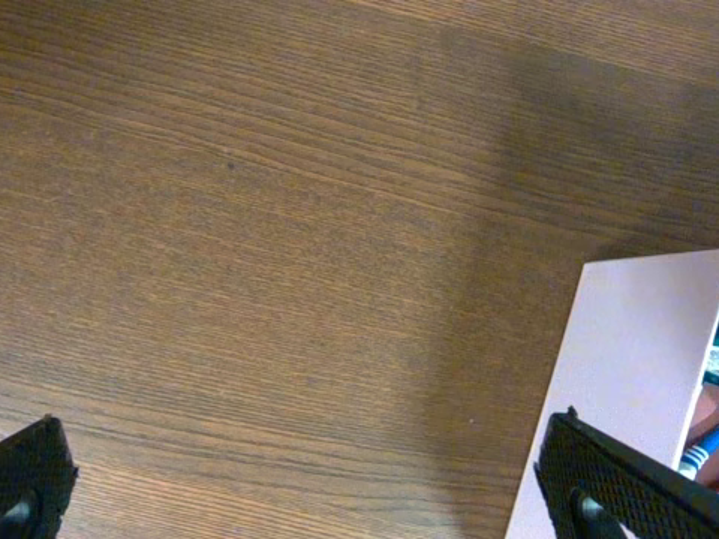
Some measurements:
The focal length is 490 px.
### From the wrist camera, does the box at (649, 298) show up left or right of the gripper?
Right

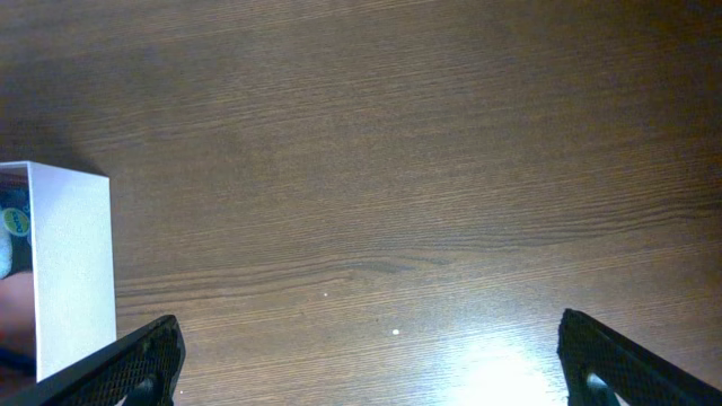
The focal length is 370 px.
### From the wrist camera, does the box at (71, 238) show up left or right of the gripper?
Left

